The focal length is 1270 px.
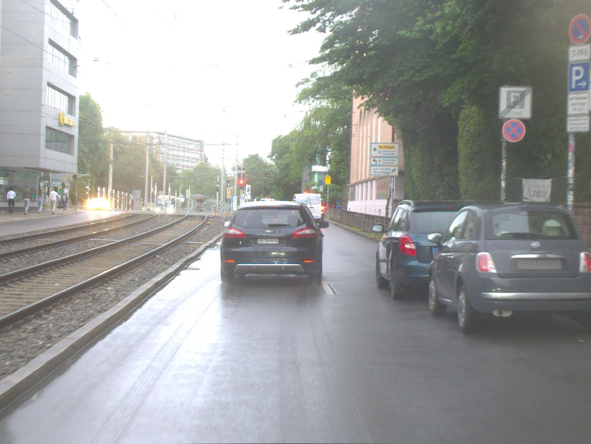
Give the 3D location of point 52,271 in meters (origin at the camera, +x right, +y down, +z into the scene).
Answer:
(-4.61, 0.94, 23.99)

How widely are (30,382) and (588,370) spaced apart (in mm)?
4821

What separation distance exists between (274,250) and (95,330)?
813 cm

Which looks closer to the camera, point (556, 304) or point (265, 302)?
point (556, 304)

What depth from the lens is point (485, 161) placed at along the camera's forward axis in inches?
1627

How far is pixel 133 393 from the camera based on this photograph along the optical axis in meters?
9.84

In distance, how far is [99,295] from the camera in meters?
18.8

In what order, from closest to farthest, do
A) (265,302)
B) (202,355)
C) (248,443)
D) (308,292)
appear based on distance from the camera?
(248,443) < (202,355) < (265,302) < (308,292)

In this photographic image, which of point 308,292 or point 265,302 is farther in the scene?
point 308,292

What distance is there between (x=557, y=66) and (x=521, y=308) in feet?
59.6

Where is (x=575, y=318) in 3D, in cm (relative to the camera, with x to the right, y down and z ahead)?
(316, 108, 1437)

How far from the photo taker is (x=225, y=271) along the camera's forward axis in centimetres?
2173

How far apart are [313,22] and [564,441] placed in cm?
2796

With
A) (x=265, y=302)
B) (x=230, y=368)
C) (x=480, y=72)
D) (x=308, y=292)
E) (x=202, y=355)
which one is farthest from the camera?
(x=480, y=72)

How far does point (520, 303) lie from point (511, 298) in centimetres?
13

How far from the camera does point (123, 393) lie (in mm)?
9867

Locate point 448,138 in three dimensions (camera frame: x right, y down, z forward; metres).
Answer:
(6.11, -3.32, 50.71)

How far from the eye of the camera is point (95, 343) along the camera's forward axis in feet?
42.4

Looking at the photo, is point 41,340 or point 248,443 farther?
point 41,340

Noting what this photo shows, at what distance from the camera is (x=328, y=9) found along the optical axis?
36980mm

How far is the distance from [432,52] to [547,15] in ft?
36.1

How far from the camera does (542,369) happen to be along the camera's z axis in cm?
1132

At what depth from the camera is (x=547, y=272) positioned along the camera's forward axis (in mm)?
14042
